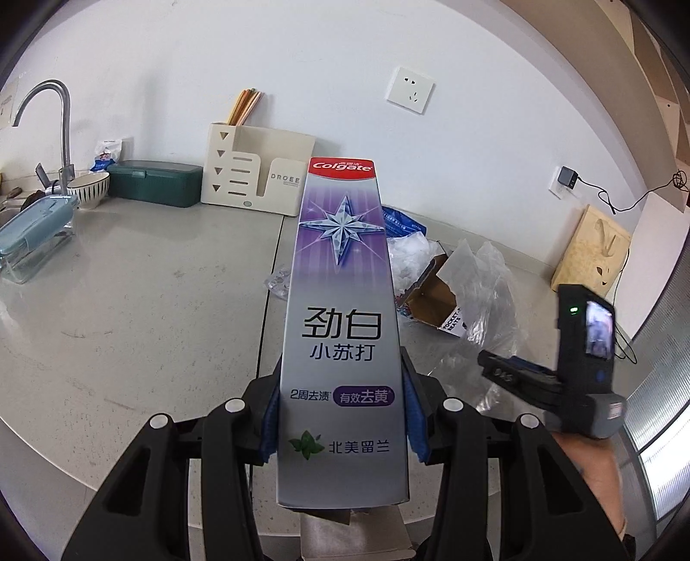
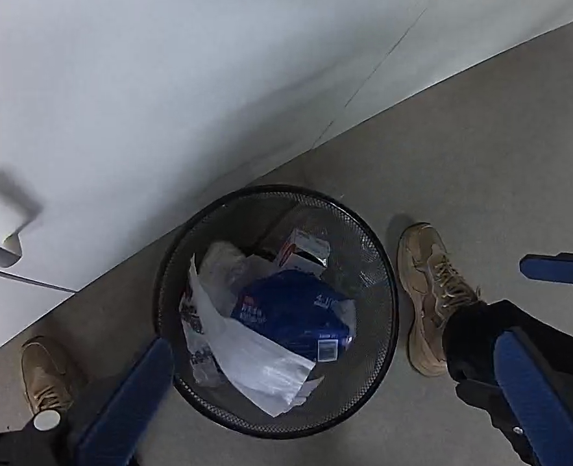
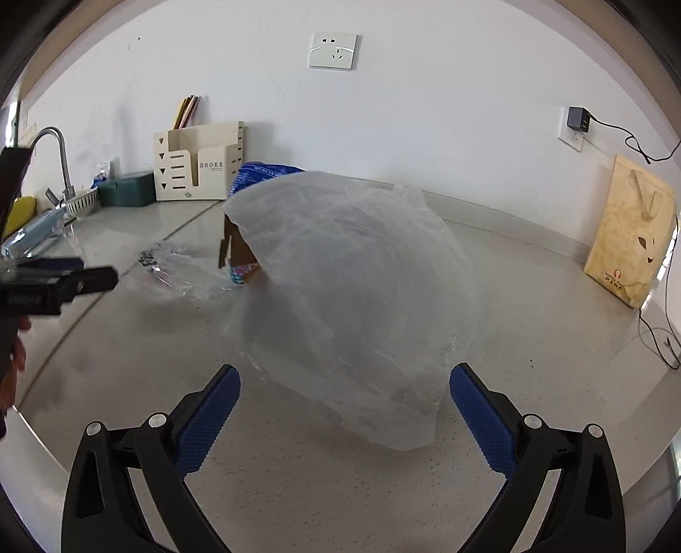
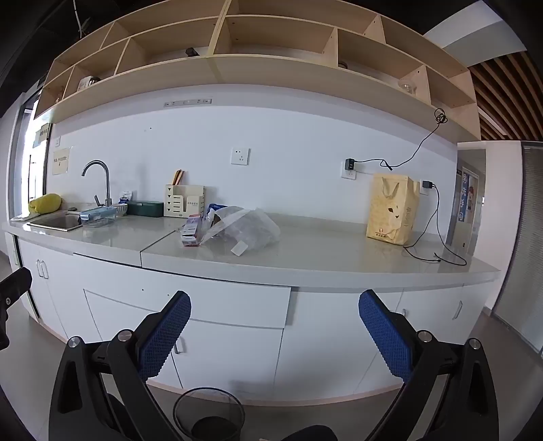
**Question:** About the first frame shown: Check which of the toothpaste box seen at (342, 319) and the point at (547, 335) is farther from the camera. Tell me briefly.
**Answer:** It would be the point at (547, 335).

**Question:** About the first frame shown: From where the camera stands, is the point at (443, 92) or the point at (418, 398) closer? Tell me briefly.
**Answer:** It looks like the point at (418, 398) is nearer.

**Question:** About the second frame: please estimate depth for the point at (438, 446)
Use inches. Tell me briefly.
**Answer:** About 27.2 inches from the camera.

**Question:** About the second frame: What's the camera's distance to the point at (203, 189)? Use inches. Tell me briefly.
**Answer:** Roughly 18.1 inches from the viewpoint.

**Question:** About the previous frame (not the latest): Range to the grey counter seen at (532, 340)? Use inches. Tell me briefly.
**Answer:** I'd estimate 9.5 inches.

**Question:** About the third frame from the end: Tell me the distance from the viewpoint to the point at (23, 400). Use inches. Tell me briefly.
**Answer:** Looks like 20.3 inches.

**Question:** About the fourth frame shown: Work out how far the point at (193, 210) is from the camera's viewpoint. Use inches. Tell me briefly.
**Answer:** It's about 39.8 inches away.

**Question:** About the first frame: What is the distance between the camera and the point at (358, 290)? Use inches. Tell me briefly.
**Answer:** About 4.6 inches from the camera.

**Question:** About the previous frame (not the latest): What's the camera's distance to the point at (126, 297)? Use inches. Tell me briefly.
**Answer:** Roughly 8.8 inches from the viewpoint.

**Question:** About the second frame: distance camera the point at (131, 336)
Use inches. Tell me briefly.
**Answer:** Roughly 23.2 inches.

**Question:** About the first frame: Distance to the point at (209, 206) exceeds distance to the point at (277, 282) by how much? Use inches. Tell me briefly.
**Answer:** Depth difference is 5.3 inches.

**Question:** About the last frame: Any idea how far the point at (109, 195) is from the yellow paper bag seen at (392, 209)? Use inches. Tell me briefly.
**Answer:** Best guess: 60.4 inches.

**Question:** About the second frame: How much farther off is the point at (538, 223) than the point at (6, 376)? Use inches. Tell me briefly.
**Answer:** 12.8 inches behind.

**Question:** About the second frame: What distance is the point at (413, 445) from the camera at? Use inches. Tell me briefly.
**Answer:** Its depth is about 26.7 inches.

